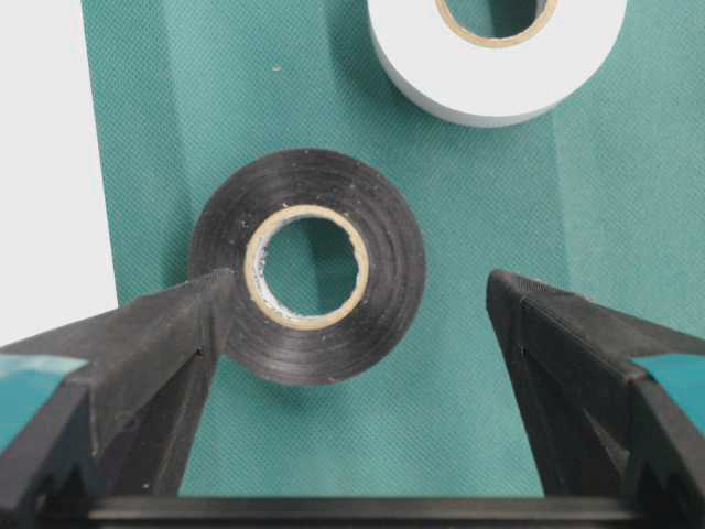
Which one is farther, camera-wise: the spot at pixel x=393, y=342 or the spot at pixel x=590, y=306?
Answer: The spot at pixel x=393, y=342.
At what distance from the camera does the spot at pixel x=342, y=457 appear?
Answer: About 22.3 cm.
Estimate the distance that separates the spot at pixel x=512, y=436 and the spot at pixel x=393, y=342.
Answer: About 5.2 cm.
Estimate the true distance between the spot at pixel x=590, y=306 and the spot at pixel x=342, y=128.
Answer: About 11.6 cm.
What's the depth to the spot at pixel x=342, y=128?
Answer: About 22.4 cm.
